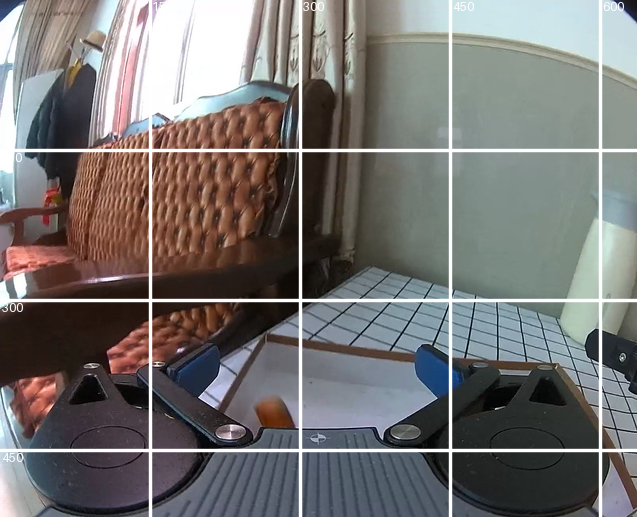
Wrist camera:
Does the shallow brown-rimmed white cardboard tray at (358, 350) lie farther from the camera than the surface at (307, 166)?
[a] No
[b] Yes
[a]
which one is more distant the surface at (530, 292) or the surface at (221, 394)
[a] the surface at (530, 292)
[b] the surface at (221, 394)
[a]
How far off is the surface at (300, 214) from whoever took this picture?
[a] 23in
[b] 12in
[a]
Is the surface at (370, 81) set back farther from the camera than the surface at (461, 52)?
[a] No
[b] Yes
[b]
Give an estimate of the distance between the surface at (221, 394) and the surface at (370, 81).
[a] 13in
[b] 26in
[b]
